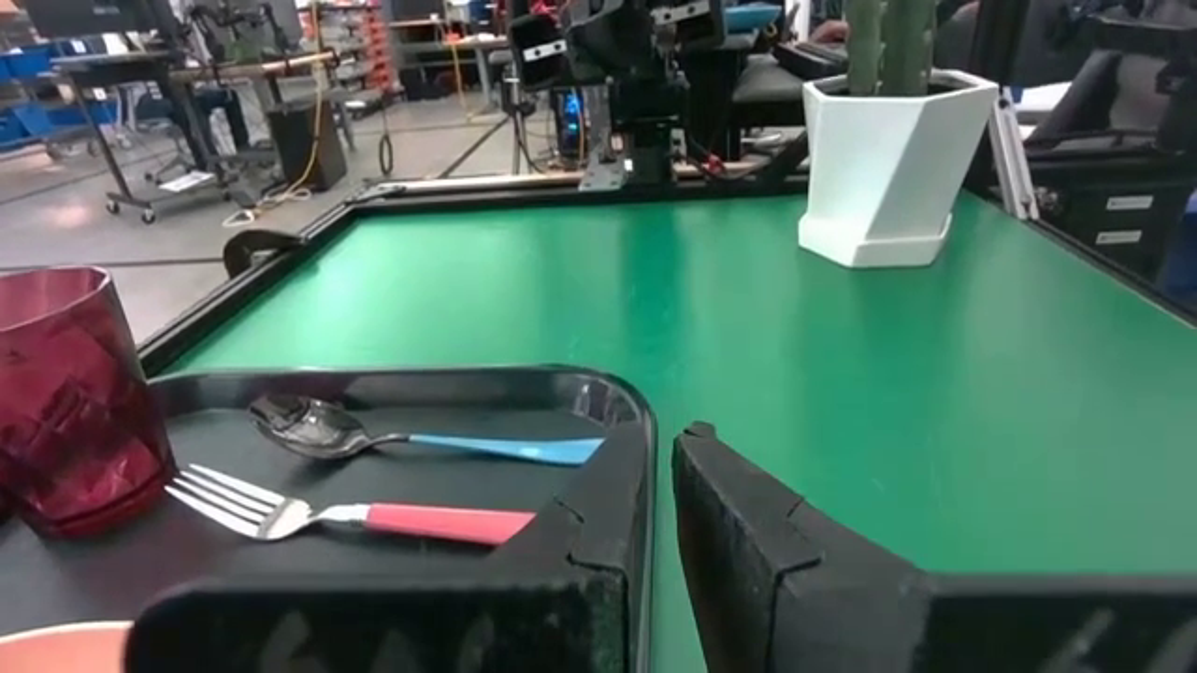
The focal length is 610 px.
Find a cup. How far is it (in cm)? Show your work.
Location: (85, 449)
Edges: (86, 268), (86, 533)
Span in the image = 533 - 268 = 265 px
True span ≈ 13.8 cm
Distance = focal length · true span / span in the image = 610 · 13.8 / 265 = 31.8 cm
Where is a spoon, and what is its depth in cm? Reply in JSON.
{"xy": [305, 423], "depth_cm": 33.5}
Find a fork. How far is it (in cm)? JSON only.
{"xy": [264, 515], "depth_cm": 30.4}
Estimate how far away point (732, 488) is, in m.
0.076
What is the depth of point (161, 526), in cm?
30.8
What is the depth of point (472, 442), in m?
0.340
